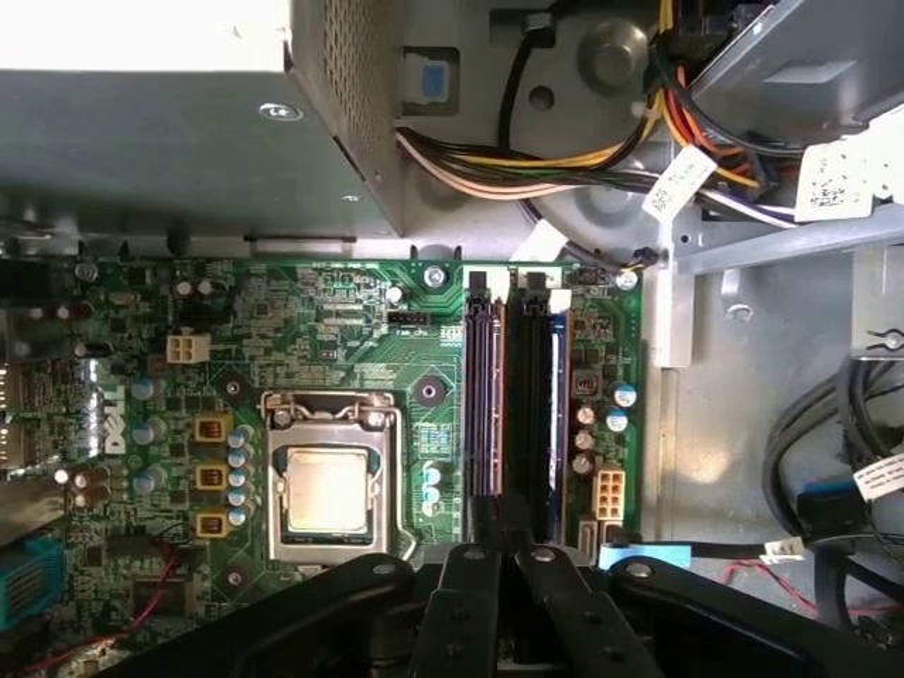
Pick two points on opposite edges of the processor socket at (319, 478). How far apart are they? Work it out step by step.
Physical size ~ 4.7 cm
Opposite edges: (269, 478), (393, 478)
Size in the image = 393 - 269 = 124 px
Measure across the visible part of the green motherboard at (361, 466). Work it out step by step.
Physical size ~ 23.7 cm
Opposite edges: (23, 466), (639, 466)
Size in the image = 639 - 23 = 616 px
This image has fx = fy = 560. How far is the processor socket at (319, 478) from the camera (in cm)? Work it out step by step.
Depth = focal length * physical size / size in the image = 560 * 4.7 / 124 = 21.2 cm
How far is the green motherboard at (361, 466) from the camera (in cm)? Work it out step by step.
Depth = focal length * physical size / size in the image = 560 * 23.7 / 616 = 21.5 cm
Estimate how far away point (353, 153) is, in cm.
11.2
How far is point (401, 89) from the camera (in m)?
0.21
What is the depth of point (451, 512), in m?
0.21
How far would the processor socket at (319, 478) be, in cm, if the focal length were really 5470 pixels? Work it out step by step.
Depth = focal length * physical size / size in the image = 5470 * 4.7 / 124 = 207.3 cm
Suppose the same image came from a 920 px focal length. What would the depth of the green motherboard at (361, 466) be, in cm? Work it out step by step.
Depth = focal length * physical size / size in the image = 920 * 23.7 / 616 = 35.4 cm
